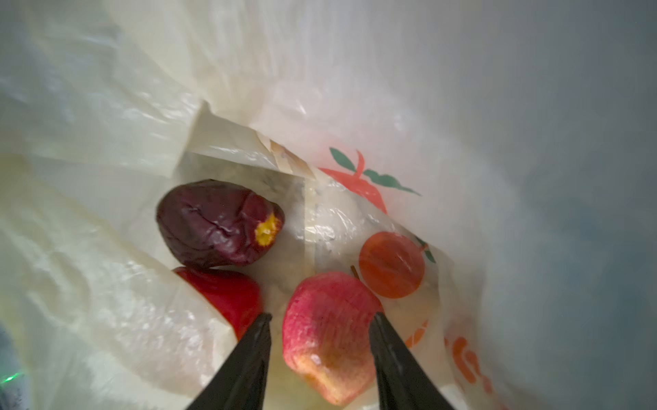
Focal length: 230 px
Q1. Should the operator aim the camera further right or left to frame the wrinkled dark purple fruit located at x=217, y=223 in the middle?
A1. left

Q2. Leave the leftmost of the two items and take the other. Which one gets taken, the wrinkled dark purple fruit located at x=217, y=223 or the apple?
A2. the apple

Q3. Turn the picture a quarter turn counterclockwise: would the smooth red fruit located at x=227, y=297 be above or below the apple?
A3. below

